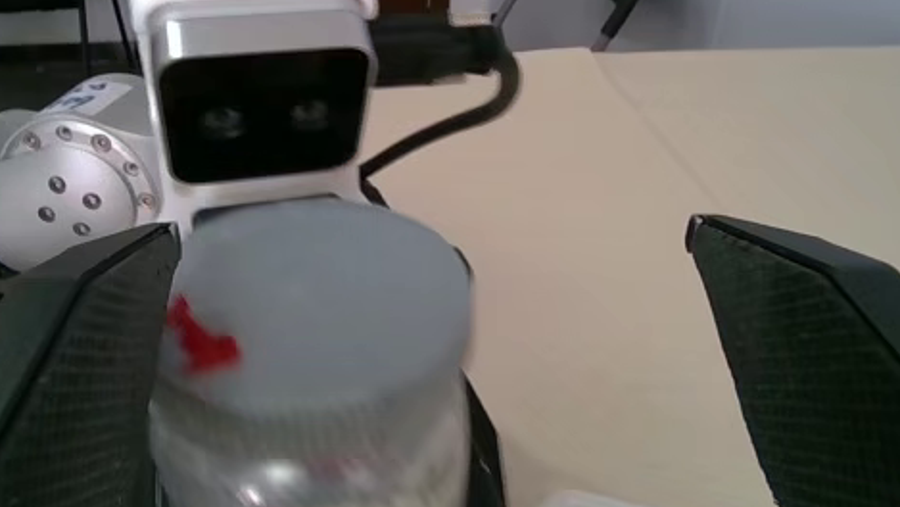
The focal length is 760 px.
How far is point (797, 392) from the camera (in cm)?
7.7
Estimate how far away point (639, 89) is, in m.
0.619
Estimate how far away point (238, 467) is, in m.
0.088
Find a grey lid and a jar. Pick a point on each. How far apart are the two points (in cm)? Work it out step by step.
Grey lid: pixel (340, 298), depth ≈ 9.8 cm
Jar: pixel (309, 456), depth ≈ 8.6 cm
Difference in the image plane ≈ 1.6 cm
Depth difference = 9.8 − 8.6 = 1.2 cm
Distance = √(difference in the image plane² + depth difference²) = √(1.6² + 1.2²) = 2.0 cm
